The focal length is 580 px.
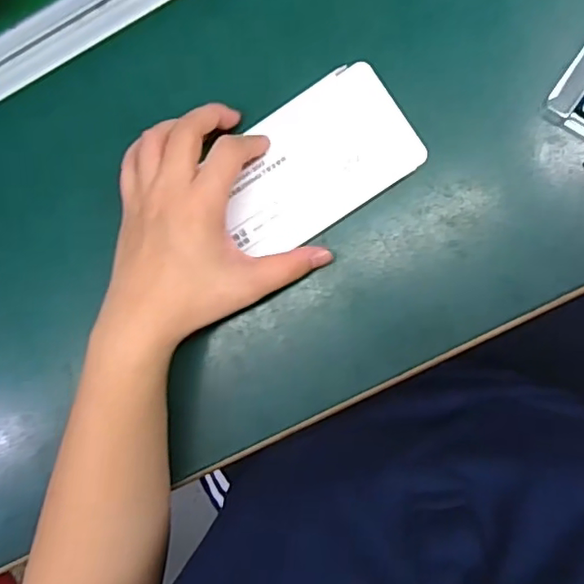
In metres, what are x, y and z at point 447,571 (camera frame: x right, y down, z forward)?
(0.061, 0.110, 0.231)

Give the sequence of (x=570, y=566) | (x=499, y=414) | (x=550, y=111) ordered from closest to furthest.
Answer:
(x=570, y=566), (x=499, y=414), (x=550, y=111)

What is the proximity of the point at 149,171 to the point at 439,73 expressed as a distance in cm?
19.6

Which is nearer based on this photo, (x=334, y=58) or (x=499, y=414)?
(x=499, y=414)

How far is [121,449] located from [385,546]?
6.91 inches

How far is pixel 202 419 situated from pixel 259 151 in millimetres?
183

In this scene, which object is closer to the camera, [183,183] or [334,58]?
[183,183]

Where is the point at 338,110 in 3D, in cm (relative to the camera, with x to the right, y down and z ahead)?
(3.0, -11.8, 38.2)

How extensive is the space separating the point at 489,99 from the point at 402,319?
0.152 m

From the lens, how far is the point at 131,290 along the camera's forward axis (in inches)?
13.64

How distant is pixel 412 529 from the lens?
25.0 centimetres

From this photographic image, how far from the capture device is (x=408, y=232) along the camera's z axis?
383mm

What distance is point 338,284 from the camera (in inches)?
15.35

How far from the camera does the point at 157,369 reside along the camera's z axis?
351 mm

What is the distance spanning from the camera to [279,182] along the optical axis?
1.259 feet

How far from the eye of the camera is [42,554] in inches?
14.32

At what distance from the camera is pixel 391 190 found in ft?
1.263

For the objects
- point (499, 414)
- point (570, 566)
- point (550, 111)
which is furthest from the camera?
point (550, 111)

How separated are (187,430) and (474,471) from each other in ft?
0.654

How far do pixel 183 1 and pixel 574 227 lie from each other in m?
0.300

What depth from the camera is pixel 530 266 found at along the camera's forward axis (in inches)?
14.84

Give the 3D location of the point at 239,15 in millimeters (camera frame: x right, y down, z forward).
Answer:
(-35, -185, 391)

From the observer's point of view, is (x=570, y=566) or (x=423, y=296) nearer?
(x=570, y=566)
